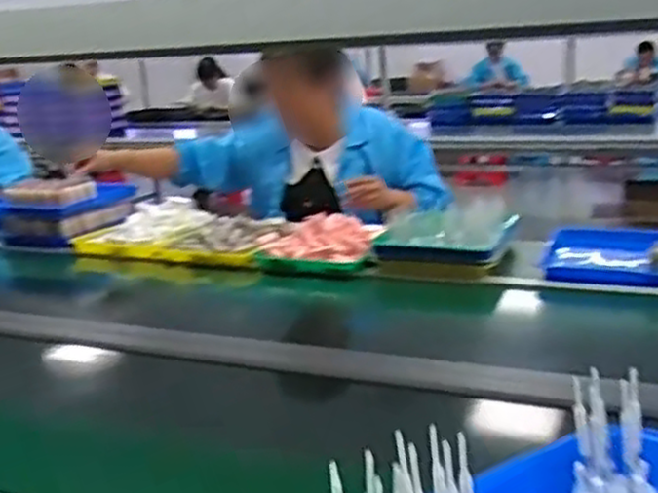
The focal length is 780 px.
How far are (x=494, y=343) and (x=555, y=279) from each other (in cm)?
25.0

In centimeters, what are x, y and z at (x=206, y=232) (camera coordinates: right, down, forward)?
(-26.2, -3.0, 166.1)

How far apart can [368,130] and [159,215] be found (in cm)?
52.5

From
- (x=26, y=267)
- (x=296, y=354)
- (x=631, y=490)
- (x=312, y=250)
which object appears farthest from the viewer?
(x=26, y=267)

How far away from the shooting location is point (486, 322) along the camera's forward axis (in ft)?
5.339

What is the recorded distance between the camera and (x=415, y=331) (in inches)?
67.38

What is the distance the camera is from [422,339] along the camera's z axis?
1.713m

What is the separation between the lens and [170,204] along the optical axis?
182.9cm

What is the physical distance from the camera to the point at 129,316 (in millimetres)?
1985

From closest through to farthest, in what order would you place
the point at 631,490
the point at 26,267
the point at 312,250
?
the point at 631,490 < the point at 312,250 < the point at 26,267

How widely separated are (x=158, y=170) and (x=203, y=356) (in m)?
0.892

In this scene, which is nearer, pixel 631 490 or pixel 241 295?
pixel 631 490

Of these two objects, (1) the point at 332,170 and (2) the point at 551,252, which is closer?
(2) the point at 551,252

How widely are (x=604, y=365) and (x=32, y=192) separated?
1.281 meters

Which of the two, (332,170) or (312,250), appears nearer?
(312,250)

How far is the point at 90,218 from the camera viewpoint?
1801mm

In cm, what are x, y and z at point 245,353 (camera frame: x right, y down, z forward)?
(-12.5, 15.9, 116.3)

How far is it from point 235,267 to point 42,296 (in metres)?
0.553

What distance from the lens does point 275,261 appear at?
152.9 centimetres

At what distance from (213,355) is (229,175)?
89.9 centimetres

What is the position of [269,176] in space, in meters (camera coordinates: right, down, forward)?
(-0.143, -0.168, 1.876)

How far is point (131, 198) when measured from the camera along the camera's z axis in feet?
6.234

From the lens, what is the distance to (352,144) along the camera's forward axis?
1.802 meters
